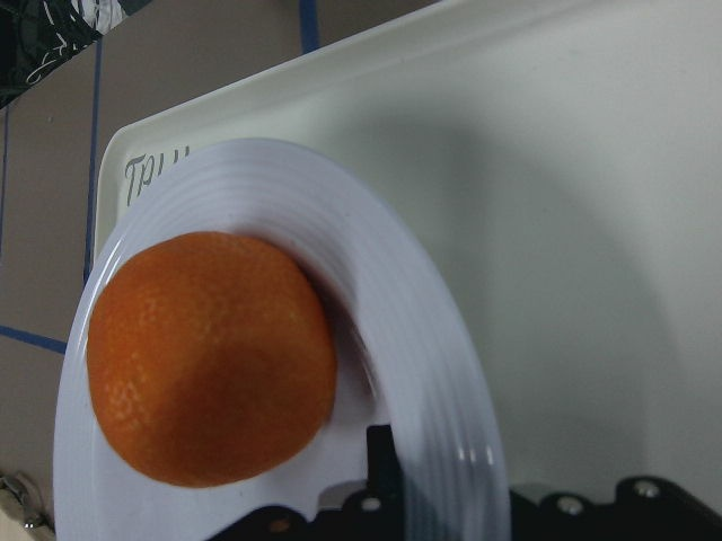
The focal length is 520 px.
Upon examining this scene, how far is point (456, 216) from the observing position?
175mm

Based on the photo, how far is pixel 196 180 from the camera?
0.579ft

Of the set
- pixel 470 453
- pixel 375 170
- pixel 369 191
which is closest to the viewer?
pixel 470 453

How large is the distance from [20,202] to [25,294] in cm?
9.3

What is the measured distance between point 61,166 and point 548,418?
0.434m

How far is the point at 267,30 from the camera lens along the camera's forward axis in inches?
9.89

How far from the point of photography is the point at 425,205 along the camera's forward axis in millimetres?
183

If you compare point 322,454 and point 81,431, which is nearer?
point 322,454

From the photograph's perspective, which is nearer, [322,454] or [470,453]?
[470,453]

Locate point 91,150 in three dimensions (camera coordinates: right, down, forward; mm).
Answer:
(-207, -87, 390)

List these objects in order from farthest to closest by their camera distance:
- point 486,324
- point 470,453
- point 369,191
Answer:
point 486,324 → point 369,191 → point 470,453

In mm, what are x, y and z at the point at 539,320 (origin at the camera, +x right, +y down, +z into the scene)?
(51, 16, 154)

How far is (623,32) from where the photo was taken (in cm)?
14.3

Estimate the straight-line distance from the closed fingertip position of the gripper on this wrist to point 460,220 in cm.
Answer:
7.9

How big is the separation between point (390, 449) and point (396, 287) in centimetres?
3.8

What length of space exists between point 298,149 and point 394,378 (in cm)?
6.8

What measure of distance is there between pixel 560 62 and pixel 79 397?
0.752ft

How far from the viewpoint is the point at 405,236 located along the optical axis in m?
0.124

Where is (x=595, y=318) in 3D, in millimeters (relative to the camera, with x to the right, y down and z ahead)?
(63, 14, 144)

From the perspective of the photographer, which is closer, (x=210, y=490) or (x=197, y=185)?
(x=197, y=185)

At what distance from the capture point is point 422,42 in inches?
7.33

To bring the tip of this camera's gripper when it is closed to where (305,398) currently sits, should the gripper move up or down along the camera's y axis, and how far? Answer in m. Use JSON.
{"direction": "up", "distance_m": 0.023}

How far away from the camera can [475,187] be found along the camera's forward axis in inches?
6.71

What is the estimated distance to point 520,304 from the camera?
0.158 meters

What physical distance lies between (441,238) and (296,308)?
6.0cm

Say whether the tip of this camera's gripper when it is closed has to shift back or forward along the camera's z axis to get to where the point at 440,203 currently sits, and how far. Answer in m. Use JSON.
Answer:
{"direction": "forward", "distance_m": 0.019}

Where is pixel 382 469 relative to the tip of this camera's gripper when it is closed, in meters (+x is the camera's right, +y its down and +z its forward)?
(-0.007, -0.015, -0.043)
